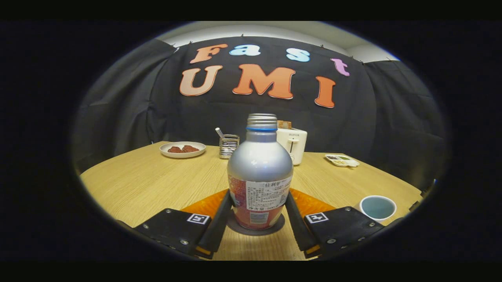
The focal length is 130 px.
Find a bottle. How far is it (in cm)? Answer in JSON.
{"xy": [260, 163], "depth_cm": 10.2}
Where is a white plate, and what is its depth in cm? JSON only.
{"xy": [351, 161], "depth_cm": 48.8}
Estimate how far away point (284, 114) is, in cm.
71.7
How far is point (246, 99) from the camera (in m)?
0.718
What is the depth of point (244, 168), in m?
0.104
